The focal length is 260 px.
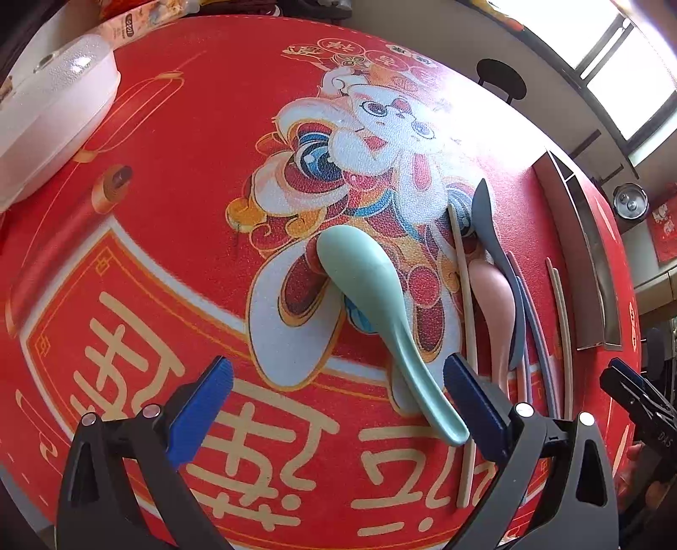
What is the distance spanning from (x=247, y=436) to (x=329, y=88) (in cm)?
29.6

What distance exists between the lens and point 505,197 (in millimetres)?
219

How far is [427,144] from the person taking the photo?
0.696 ft

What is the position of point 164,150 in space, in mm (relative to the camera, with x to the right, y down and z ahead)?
(-132, -101, 149)

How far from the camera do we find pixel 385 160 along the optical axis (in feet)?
0.621

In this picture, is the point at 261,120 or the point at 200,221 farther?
the point at 261,120

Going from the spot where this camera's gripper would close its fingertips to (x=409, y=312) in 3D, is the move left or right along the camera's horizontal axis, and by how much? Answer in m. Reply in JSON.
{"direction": "right", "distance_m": 0.043}

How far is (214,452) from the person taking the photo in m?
0.100

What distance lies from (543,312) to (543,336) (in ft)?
0.093

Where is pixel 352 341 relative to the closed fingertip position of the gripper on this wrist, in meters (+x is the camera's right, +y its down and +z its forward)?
(0.009, -0.003, 0.006)

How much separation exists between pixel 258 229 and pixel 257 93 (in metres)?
0.156

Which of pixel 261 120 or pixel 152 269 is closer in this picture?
pixel 152 269

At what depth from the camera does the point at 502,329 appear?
0.144 m

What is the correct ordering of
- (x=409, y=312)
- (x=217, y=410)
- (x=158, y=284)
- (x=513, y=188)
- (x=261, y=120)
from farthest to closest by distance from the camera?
(x=513, y=188) > (x=261, y=120) > (x=409, y=312) > (x=158, y=284) > (x=217, y=410)

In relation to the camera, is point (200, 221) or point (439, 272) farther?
point (439, 272)

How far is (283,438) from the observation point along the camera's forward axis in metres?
0.111

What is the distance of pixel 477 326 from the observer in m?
0.158

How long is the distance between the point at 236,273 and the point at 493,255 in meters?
0.174

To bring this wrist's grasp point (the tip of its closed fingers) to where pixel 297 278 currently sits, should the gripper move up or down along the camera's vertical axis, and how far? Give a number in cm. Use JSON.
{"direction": "up", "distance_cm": 3.7}

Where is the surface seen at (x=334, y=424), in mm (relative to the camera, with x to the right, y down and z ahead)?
(-1, 73, 119)

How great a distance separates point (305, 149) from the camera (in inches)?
6.86

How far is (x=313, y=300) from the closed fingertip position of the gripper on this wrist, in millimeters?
29

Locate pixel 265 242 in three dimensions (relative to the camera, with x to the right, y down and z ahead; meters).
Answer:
(-0.041, -0.023, 0.144)

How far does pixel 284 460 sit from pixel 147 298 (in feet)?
0.370

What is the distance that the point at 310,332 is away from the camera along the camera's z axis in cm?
13.3

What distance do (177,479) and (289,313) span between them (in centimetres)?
10.0

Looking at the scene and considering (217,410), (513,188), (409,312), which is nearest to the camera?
(217,410)
